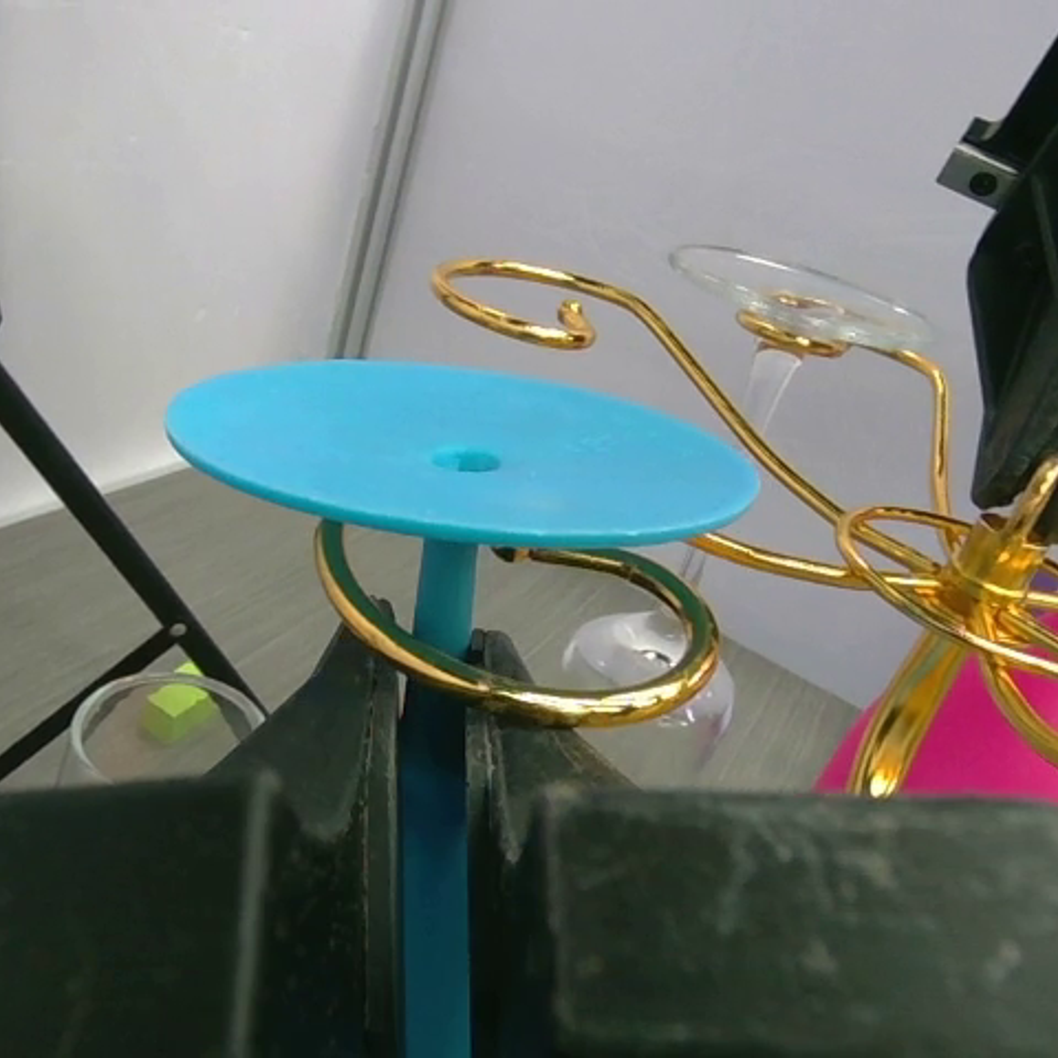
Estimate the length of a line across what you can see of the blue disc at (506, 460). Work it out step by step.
Actual size ≈ 7.1 cm
Edge pixels: (166, 421), (757, 489)
Size in the image = √((757 - 166)² + (489 - 421)²) = 595 px
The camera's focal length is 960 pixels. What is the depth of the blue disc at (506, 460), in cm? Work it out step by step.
Depth = focal length × actual size / size in the image = 960 × 7.1 / 595 = 11.5 cm
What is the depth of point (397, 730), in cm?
10.7
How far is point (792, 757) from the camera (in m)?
0.672
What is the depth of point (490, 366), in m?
0.890
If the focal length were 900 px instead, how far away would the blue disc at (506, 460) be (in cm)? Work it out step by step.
Depth = focal length × actual size / size in the image = 900 × 7.1 / 595 = 10.7 cm
